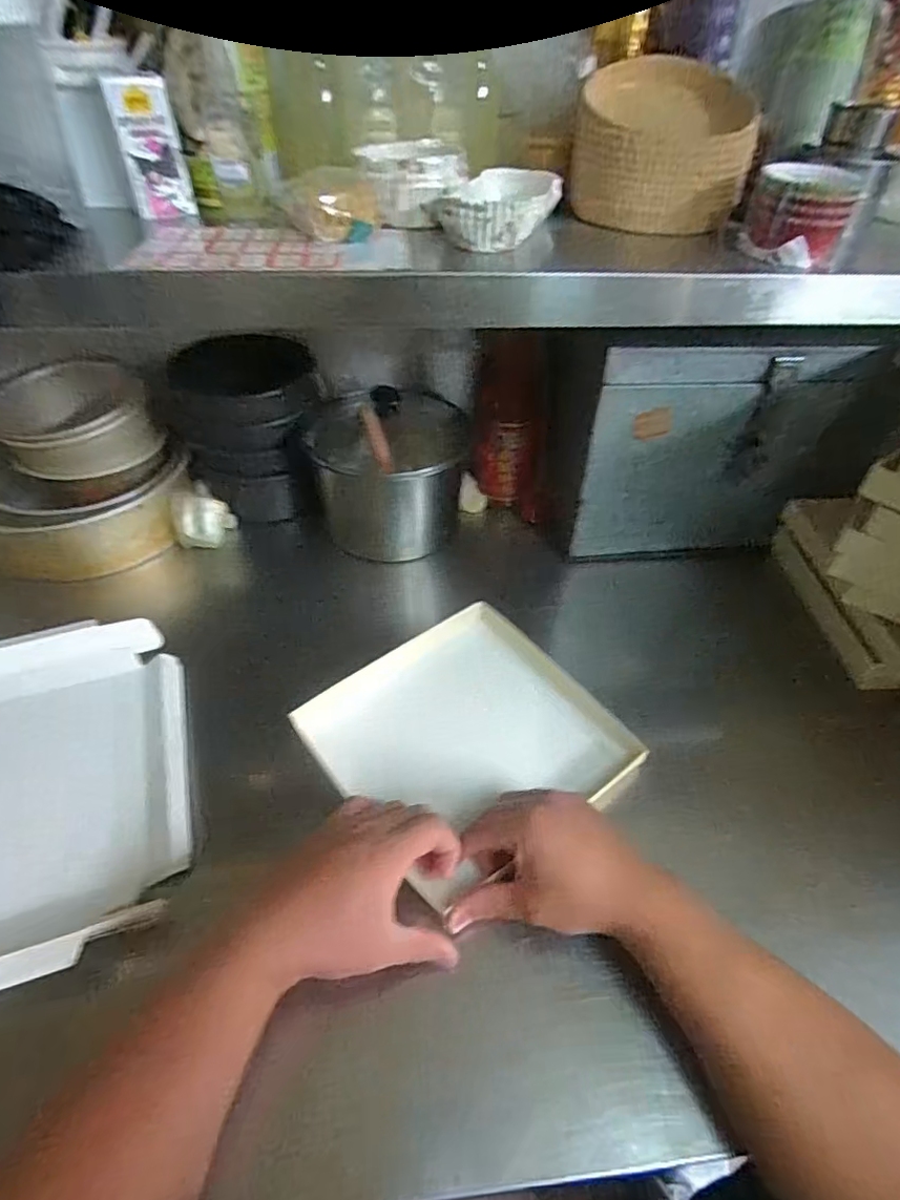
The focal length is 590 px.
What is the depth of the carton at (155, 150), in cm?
48.5
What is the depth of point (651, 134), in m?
0.474
